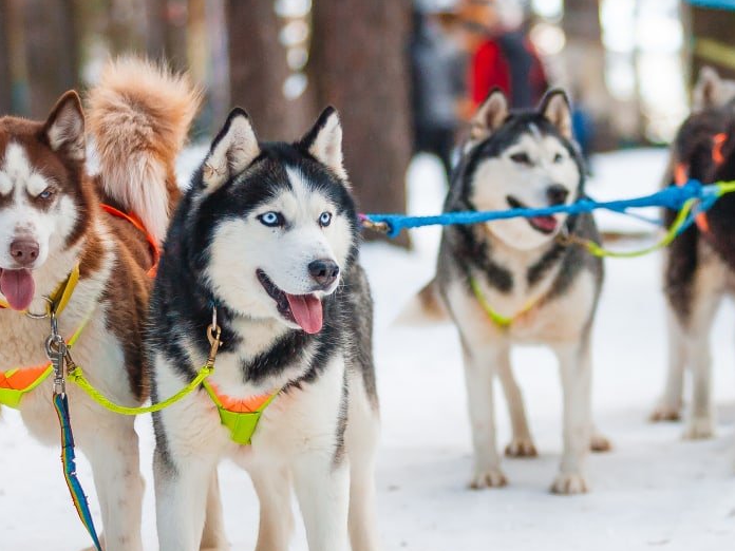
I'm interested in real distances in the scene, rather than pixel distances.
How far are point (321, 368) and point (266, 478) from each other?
0.65 meters

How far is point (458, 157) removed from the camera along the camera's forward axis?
16.2 feet

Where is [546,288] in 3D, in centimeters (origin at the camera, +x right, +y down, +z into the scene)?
(65, 5, 458)

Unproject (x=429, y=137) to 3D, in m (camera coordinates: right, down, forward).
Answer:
(0.63, -1.41, 12.95)

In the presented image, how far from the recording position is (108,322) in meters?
3.09

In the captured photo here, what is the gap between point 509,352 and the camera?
16.7 ft

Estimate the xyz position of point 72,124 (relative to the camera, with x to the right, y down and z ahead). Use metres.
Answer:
(-0.70, -0.36, 3.06)

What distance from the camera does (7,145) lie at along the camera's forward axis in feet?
9.69

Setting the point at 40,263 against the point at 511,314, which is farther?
the point at 511,314

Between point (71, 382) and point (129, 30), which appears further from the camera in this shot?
point (129, 30)

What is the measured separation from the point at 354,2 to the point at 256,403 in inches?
255

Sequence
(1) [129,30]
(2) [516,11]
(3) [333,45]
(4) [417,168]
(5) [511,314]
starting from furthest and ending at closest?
1. (1) [129,30]
2. (4) [417,168]
3. (2) [516,11]
4. (3) [333,45]
5. (5) [511,314]

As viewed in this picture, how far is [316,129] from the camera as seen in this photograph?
2.96 metres

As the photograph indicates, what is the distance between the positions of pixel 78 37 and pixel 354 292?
13669mm

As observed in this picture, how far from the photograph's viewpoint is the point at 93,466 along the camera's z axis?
307 centimetres

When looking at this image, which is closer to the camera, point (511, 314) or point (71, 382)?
point (71, 382)

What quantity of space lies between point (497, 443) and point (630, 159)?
12.1 m

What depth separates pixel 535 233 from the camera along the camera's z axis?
4493mm

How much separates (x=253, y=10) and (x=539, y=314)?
591 cm

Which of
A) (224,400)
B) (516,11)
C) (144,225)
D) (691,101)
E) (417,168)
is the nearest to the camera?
(224,400)

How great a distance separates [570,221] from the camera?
15.2 feet

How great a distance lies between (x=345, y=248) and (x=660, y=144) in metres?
19.5

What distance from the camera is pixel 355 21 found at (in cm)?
897
